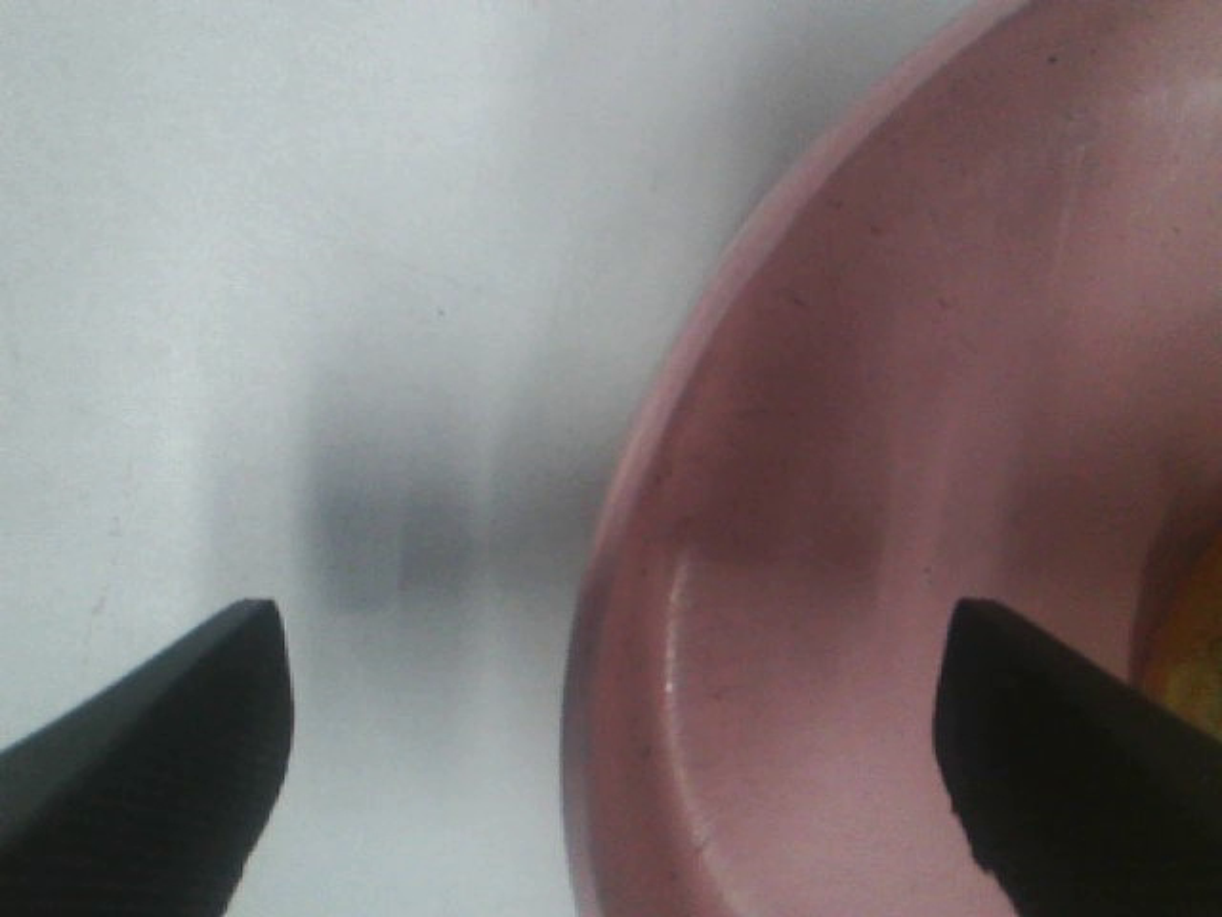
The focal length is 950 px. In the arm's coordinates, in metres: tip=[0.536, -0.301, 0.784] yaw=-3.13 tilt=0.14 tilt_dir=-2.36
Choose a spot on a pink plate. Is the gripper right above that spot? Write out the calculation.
Pink plate: pixel (915, 478)
Where the gripper would land: (597, 608)
Gap right in the picture: about 0.046 m
Gap up in the picture: about 0.017 m
Picture right, in the arm's axes = (cos(yaw), sin(yaw)) = (cos(-3.13), sin(-3.13)) = (-1.000, -0.012)
Picture up, in the arm's axes = (-sin(yaw), cos(yaw)) = (0.012, -1.000)
Move = gap right * picture right + gap up * picture up = 0.046 * (-1.000, -0.012) + 0.017 * (0.012, -1.000) = (-0.046, -0.018) m
New position = tip + move = (0.536, -0.301) + (-0.046, -0.018) = (0.490, -0.319) m
Length of the move = sqrt((-0.046)^2 + (-0.018)^2) = 0.049 m
Lined up (within 0.02 m)? 0.049 >= 0.02, so no
